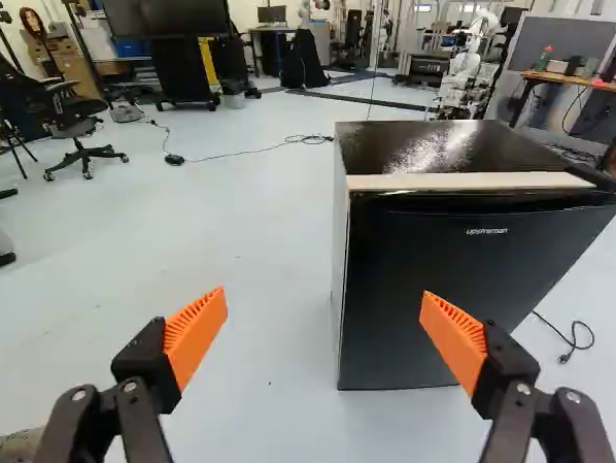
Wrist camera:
For the point at (x=352, y=28) versus the boxy black refrigerator at (x=400, y=261), the deeper object is the point at (x=352, y=28).
Looking through the camera, the point at (x=403, y=130) is about 2 ft away.
The scene depth at the point at (x=369, y=60) is 22 ft.
The point at (x=502, y=112) lies at roughly 9 ft from the camera.
In camera coordinates, the point at (x=131, y=175) has a depth of 8 ft.
The point at (x=361, y=13) appears at a camera distance of 21 ft.
A straight line from the point at (x=479, y=213) to the point at (x=369, y=60) would be 27 ft long.
The 3D distance between the point at (x=502, y=112) and the boxy black refrigerator at (x=400, y=261) comes to 12 ft.
